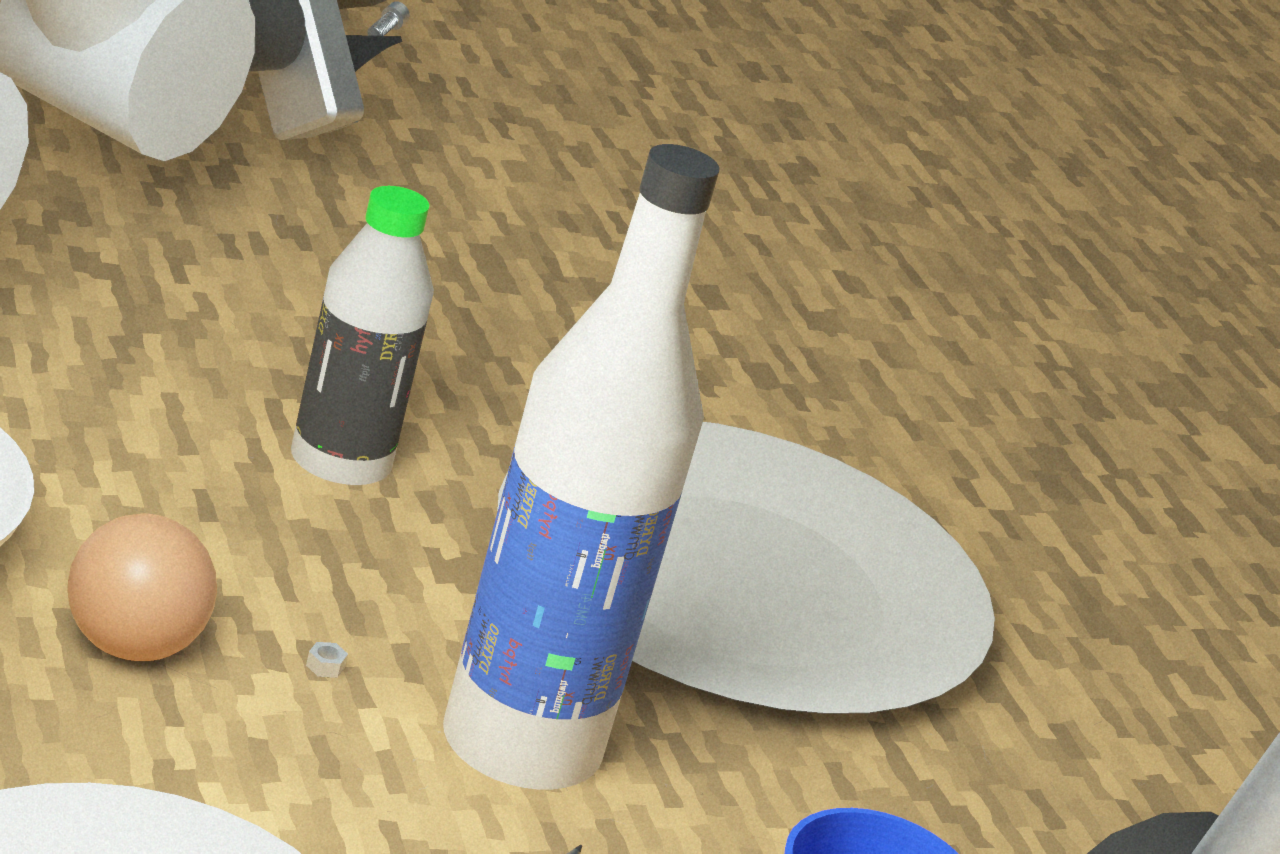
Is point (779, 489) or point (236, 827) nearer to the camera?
point (236, 827)

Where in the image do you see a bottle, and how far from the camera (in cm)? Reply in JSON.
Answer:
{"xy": [367, 345], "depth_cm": 142.3}

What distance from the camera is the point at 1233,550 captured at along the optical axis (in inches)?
64.47

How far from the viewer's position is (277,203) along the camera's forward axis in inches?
67.68

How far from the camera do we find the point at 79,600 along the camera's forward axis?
126.0cm

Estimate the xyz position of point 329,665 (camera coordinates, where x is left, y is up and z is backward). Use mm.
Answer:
(144, -110, -1312)

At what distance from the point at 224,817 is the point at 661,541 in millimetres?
222

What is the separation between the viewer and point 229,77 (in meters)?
1.593

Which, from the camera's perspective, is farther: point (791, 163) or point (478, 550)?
point (791, 163)

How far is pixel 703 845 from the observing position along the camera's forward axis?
4.186 feet

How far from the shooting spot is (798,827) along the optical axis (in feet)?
3.820

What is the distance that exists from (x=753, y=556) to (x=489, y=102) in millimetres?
545

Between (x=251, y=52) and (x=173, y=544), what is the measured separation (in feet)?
1.406

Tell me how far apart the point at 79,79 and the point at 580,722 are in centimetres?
50.3

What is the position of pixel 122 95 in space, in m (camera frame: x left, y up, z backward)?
(0.278, 0.178, -1.523)

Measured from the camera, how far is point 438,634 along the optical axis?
1368 mm

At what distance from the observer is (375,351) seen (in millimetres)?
1425

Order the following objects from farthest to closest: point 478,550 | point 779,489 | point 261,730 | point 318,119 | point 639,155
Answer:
1. point 639,155
2. point 318,119
3. point 779,489
4. point 478,550
5. point 261,730
